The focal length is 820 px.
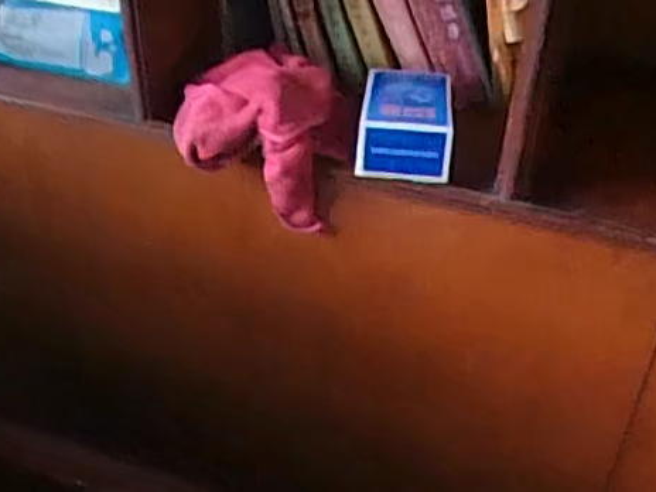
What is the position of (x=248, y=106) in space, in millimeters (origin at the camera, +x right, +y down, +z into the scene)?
(-57, -99, 585)

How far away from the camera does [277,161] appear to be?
0.584 m

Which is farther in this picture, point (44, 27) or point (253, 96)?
point (44, 27)

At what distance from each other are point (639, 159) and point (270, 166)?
1.096 ft

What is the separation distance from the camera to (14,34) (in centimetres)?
67.2

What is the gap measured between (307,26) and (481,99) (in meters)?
0.153

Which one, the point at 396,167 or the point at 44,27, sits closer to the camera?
the point at 396,167

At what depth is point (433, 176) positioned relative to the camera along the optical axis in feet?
1.906

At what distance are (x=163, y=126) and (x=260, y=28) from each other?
12.4 centimetres

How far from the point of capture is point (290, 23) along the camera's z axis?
66.2cm

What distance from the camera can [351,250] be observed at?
631 millimetres

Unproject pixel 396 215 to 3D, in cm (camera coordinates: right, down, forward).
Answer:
(5.0, -2.2, 59.9)

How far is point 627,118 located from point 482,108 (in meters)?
0.114

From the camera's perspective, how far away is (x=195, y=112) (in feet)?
1.978

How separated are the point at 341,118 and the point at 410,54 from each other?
76mm

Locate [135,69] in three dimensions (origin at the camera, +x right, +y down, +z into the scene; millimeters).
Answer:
(-141, -129, 601)

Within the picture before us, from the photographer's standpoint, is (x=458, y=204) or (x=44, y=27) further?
(x=44, y=27)

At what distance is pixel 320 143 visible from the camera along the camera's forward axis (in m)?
0.598

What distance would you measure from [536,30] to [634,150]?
17.2 centimetres

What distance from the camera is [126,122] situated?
0.646 metres

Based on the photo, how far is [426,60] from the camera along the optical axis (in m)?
0.641
